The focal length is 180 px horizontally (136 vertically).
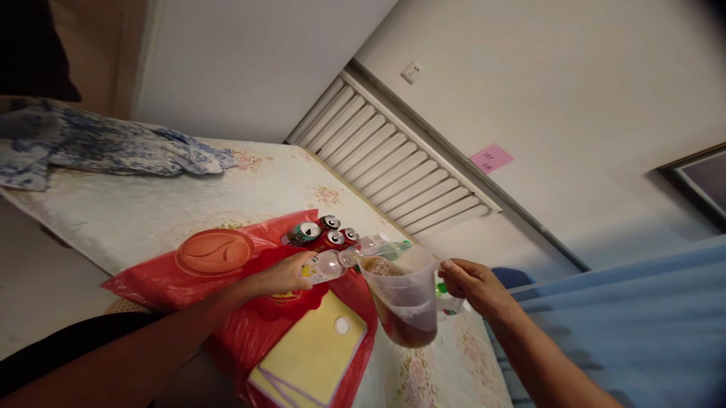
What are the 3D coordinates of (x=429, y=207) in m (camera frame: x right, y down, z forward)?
(0.391, 0.019, 1.059)

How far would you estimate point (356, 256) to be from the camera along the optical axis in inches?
13.38

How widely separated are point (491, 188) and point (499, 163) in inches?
6.32

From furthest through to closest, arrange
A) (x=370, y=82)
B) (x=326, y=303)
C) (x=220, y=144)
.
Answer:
(x=370, y=82), (x=220, y=144), (x=326, y=303)

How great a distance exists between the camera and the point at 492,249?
1.079m

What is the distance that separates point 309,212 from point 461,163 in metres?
0.779

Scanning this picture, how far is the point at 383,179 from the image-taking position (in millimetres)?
1070

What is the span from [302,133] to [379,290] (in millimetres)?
1175

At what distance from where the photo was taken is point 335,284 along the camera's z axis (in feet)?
1.640

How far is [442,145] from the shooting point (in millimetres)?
888

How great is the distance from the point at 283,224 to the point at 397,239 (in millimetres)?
600

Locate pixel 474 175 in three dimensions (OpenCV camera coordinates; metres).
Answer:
(0.562, -0.193, 0.909)

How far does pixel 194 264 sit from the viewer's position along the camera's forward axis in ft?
1.081

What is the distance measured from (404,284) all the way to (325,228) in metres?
0.268

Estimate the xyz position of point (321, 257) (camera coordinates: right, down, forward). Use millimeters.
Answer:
(-77, 134, 350)

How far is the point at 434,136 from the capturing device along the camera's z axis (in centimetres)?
90.0

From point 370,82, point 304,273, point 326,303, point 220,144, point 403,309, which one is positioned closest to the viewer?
point 403,309

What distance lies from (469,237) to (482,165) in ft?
1.794

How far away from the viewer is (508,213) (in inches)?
38.07

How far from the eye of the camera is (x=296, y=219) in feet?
1.851

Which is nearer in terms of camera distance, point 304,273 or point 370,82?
point 304,273

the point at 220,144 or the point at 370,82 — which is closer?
the point at 220,144
